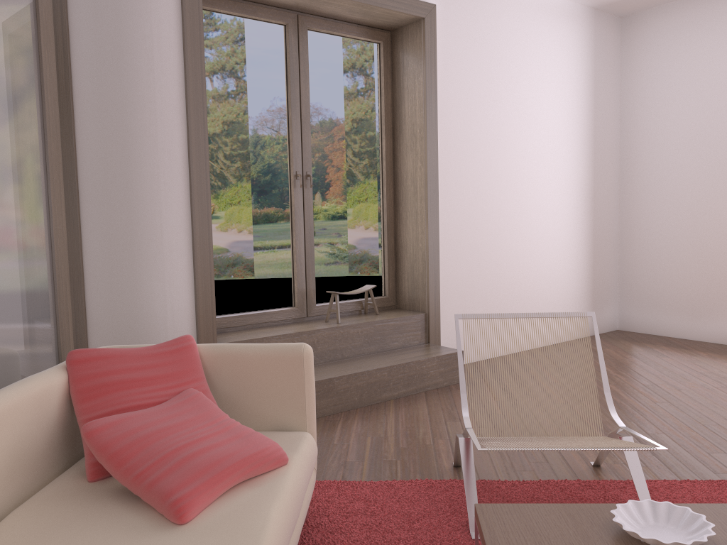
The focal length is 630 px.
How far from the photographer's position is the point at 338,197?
16.0 feet

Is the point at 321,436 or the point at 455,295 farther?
the point at 455,295

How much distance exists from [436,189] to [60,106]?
270 centimetres

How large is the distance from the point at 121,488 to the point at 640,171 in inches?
235

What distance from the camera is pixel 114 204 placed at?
12.1ft

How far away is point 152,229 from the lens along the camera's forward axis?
3.70 metres

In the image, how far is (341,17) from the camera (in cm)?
475

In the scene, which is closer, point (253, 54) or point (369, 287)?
point (253, 54)

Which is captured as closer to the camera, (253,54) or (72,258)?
(72,258)

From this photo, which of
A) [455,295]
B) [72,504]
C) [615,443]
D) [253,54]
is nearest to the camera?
[72,504]

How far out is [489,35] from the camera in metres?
5.29

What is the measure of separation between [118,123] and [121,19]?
0.59 m

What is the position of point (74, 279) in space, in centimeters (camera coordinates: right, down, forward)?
(-171, 4, 373)

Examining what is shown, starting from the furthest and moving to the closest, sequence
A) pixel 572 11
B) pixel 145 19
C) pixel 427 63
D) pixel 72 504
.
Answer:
pixel 572 11, pixel 427 63, pixel 145 19, pixel 72 504

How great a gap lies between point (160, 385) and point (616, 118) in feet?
18.9

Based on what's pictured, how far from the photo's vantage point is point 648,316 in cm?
643

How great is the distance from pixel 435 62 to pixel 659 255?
314cm

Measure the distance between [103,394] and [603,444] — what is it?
72.8 inches

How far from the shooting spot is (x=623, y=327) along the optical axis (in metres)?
6.66

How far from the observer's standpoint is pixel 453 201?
16.8ft

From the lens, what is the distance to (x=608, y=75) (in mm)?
6370

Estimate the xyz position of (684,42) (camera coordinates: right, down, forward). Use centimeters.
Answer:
(304, -217, 595)

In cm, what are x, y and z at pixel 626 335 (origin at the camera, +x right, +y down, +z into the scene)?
(268, 64, 640)
